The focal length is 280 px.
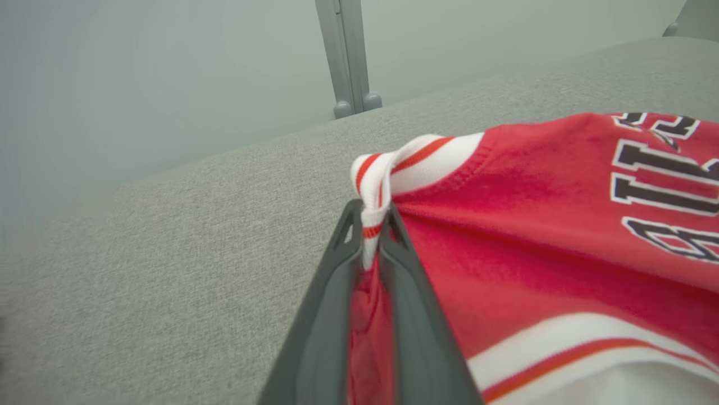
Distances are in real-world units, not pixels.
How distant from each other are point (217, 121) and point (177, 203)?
35.5cm

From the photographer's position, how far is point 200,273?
176 millimetres

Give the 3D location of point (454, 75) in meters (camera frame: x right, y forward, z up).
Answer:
(0.217, 0.615, 0.269)

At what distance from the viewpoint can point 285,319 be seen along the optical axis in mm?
148

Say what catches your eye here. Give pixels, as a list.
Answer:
- jersey (523, 225)

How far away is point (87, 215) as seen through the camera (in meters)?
0.243

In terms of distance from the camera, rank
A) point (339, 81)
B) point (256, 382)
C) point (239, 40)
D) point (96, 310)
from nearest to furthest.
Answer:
point (256, 382) < point (96, 310) < point (239, 40) < point (339, 81)

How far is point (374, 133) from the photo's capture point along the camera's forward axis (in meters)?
0.267

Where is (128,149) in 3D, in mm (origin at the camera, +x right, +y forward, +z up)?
(-440, 511, 85)

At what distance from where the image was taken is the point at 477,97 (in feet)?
0.958

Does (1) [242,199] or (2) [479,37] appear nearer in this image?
(1) [242,199]

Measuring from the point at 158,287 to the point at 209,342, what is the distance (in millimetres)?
59

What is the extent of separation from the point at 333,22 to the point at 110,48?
0.357 m

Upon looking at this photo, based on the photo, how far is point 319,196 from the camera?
0.211 m

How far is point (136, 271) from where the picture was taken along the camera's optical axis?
0.603 feet

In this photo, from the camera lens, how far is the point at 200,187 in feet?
0.794

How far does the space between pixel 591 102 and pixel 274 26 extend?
0.458 metres

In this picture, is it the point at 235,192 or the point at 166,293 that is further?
the point at 235,192
